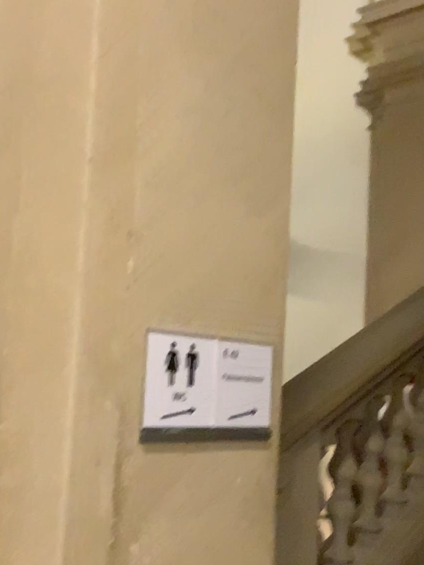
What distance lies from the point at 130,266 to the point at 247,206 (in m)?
0.41

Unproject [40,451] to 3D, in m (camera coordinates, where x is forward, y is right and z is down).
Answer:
(1.72, -0.36, 0.36)

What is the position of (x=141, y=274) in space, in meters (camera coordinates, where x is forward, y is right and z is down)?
(1.75, -0.15, -0.02)

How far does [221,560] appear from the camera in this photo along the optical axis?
6.15ft

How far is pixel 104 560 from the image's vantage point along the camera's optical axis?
1.65m

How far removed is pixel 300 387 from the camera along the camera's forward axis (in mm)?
2974

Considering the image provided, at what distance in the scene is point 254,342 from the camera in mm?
2000

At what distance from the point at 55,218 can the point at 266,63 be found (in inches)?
28.1

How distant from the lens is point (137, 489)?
1.71 metres

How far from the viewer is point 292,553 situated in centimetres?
265

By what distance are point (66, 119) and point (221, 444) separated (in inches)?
32.2

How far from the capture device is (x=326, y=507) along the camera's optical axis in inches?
116

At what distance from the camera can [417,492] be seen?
3.45 meters

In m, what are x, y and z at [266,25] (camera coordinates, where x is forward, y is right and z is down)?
(2.10, 0.14, -0.66)

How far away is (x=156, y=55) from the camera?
1821 millimetres

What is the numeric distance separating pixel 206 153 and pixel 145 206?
0.24 m
